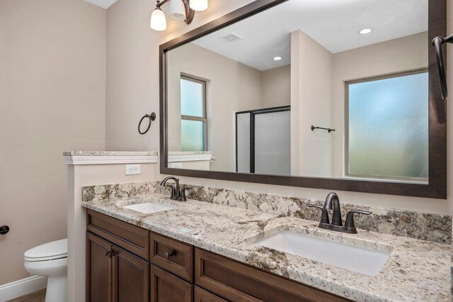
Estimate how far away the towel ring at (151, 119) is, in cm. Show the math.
Opposite edges: (153, 112), (139, 134)
Real size ≈ 23.4 cm
Size in pixels = √((153 - 139)² + (134 - 112)²) = 26 px
Focal length ≈ 260 px
Depth = focal length · real size / size in pixels = 260 · 23.4 / 26 = 234.0 cm
